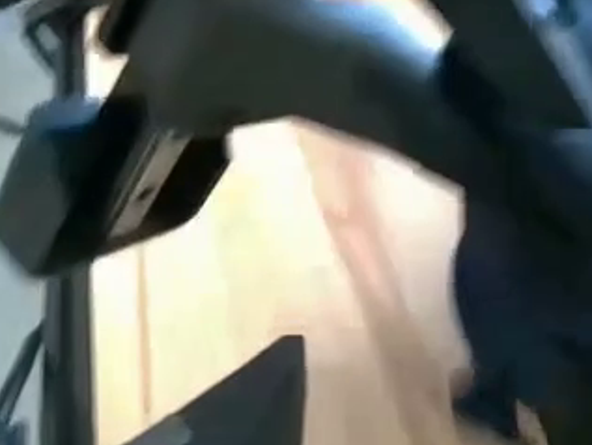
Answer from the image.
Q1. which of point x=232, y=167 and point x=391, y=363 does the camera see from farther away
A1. point x=232, y=167

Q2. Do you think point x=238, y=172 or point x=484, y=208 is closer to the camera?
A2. point x=484, y=208

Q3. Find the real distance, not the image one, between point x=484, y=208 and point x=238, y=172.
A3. 18.9 cm

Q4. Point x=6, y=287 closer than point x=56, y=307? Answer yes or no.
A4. no

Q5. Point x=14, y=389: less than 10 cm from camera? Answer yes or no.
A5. no

